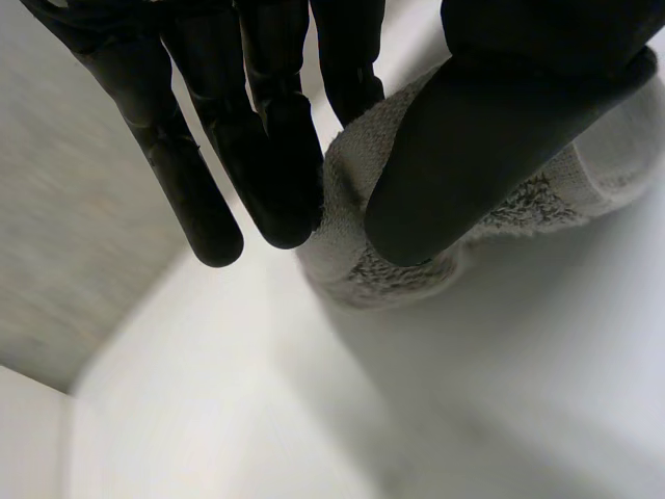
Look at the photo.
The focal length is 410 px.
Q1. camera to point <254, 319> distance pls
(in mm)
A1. 416 mm

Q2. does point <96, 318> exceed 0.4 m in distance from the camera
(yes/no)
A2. Yes

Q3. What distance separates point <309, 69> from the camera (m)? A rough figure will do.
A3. 0.74 m

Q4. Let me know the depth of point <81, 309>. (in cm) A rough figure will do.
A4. 63 cm

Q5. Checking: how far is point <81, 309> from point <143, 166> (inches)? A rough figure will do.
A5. 10 in

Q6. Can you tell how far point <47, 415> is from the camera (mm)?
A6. 545 mm

